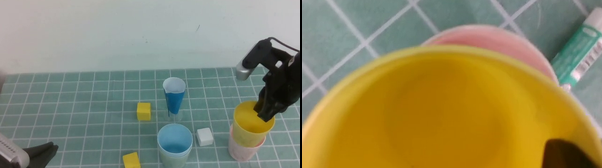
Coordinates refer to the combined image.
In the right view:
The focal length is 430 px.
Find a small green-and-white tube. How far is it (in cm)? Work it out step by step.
Pixel: (584, 50)
Edge pixels: (572, 36), (597, 57)
Span in the image = √((597 - 572)² + (57 - 36)²) = 33 px
Actual span ≈ 2.1 cm
Distance from the camera = focal length · actual span / span in the image = 430 · 2.1 / 33 = 27.4 cm
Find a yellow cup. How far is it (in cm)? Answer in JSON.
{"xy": [437, 140], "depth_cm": 16.9}
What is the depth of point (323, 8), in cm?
28.7
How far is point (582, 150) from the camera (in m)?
0.105
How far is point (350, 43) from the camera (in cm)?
28.9
